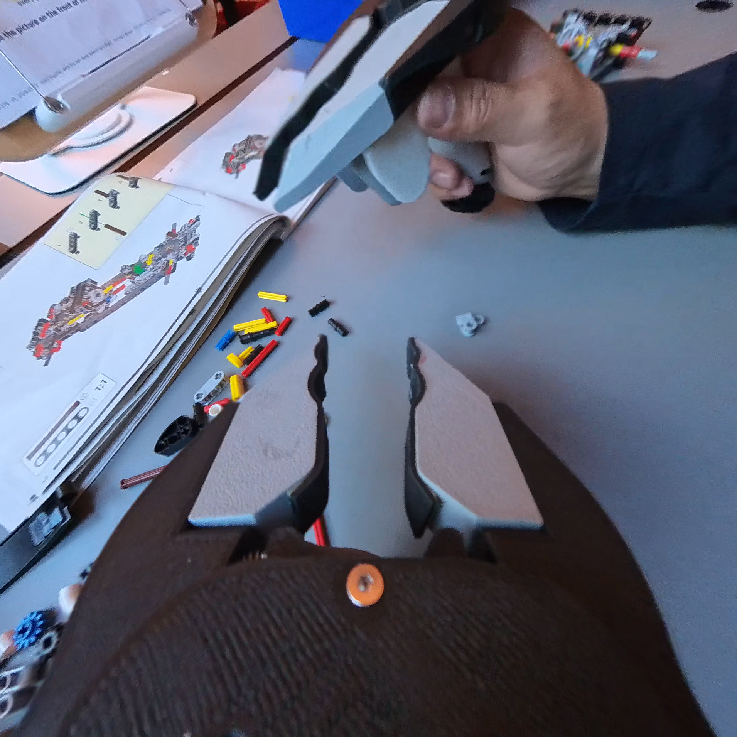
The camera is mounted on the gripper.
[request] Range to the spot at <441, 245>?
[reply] That's 238 mm.
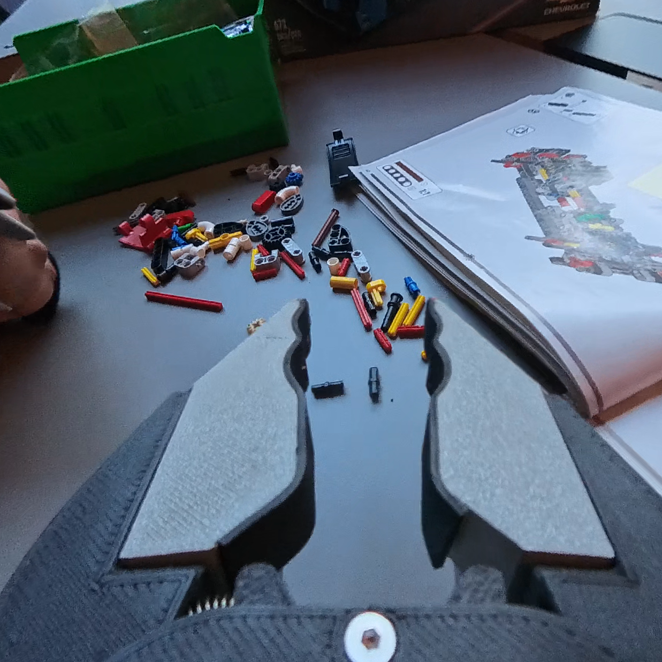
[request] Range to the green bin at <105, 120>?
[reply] That's 383 mm.
